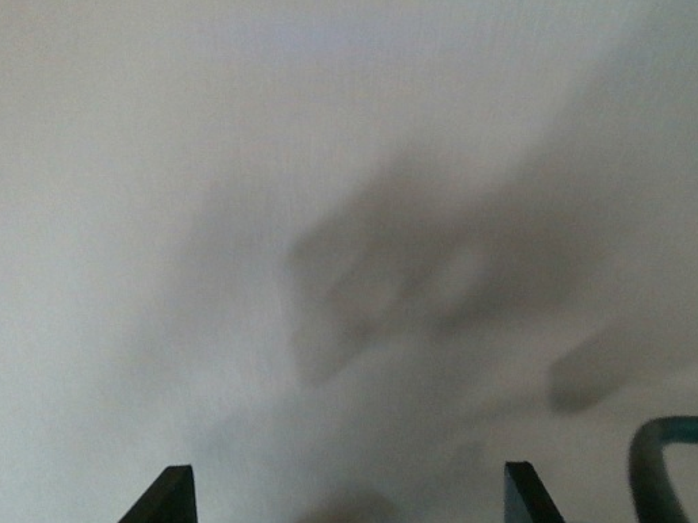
Depth reading at point (641, 248)? (Unit: centimetres) Answer in a sentence.

The camera sees point (641, 248) at a depth of 14.6 centimeters.

what depth is point (559, 492) at
(Unit: centimetres) Answer in a sentence.

Judging by eye, point (559, 492) is 18.4 centimeters from the camera.

Tell me if point (372, 522) is farther away than point (306, 320).

yes

What is the true 3D distance from point (559, 492) to point (306, 320)? (Unit: centimetres) Answer in a sentence.

The direct distance between point (559, 492) and point (306, 320) works out to 11.1 centimeters.

